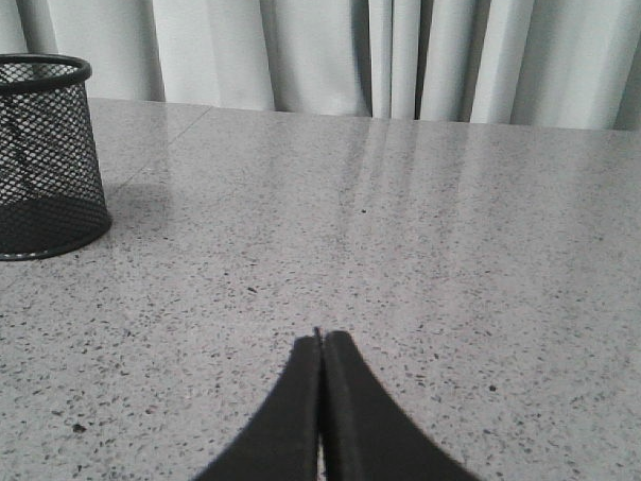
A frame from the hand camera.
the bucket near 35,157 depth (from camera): 27.0 cm
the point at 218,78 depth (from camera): 58.4 cm
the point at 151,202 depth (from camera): 36.3 cm
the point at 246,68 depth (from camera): 57.9 cm
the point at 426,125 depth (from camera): 55.7 cm
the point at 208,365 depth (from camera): 22.2 cm
